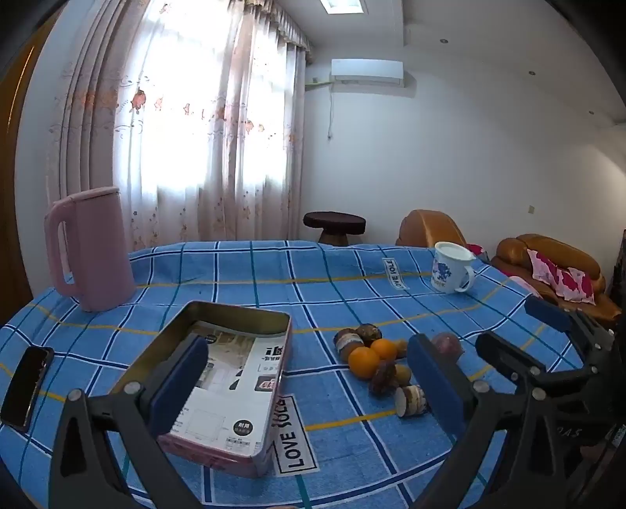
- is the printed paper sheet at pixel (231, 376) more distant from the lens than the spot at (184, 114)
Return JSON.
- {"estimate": false}
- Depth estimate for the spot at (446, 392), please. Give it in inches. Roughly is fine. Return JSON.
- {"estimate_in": 3}
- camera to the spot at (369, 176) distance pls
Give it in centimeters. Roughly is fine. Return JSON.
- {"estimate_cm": 241}
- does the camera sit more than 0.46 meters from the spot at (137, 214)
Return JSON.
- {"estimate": true}
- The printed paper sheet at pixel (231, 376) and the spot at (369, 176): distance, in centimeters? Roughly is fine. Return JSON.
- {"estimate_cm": 256}
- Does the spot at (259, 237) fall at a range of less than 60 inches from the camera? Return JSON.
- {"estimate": false}
